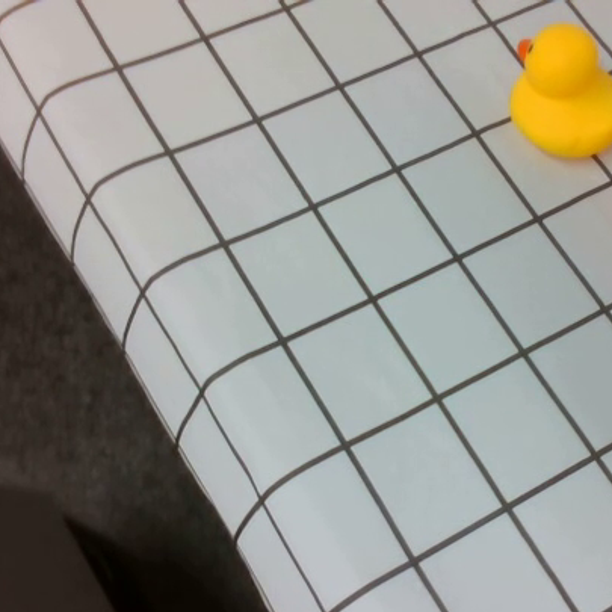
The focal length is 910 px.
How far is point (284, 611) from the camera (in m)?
0.336
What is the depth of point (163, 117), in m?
0.389
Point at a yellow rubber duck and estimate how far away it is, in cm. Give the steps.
Pixel: (568, 106)
Edge pixels: (531, 41), (594, 153)
Span in pixels = sqrt((594 - 531)**2 + (153 - 41)**2) = 129 px
Real span ~ 5.4 cm
Distance from the camera = focal length * real span / span in pixels = 910 * 5.4 / 129 = 38.1 cm
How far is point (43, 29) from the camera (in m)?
0.403
